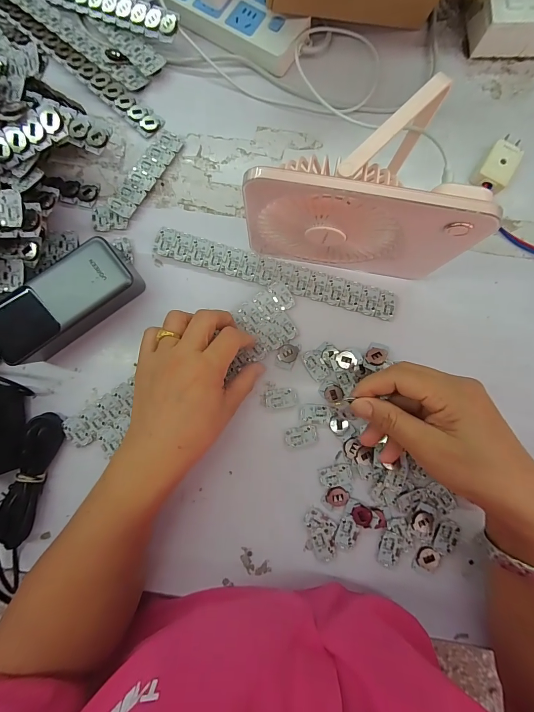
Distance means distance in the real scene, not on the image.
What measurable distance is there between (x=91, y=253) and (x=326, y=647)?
1.100 ft

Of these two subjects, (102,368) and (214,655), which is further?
(102,368)

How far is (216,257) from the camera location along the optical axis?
0.331 m

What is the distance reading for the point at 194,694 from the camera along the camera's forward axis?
187 millimetres

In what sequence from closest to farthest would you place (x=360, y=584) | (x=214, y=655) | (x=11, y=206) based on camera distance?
(x=214, y=655) < (x=11, y=206) < (x=360, y=584)

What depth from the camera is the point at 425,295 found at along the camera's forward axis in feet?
1.086

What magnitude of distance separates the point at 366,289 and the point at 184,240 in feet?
0.637

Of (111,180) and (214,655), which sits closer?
(214,655)

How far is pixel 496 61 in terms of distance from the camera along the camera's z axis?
1.155 feet

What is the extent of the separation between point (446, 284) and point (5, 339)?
414 millimetres

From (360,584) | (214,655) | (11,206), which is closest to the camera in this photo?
(214,655)

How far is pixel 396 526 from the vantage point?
0.317 meters

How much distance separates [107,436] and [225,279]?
0.620ft

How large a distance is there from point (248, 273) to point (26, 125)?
228mm

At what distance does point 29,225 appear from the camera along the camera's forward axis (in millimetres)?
266

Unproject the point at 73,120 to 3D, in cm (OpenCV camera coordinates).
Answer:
(-18.0, -22.0, 28.9)

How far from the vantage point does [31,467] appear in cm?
30.6

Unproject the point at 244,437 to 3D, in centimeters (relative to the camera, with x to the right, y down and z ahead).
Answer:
(-2.2, 7.7, 32.9)

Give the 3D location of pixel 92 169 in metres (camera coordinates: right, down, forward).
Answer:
(-0.190, -0.203, 0.342)

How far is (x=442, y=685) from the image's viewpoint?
0.219 meters

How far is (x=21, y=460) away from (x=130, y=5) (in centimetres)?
47.2

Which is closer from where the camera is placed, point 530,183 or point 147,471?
point 147,471

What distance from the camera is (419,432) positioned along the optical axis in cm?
23.6
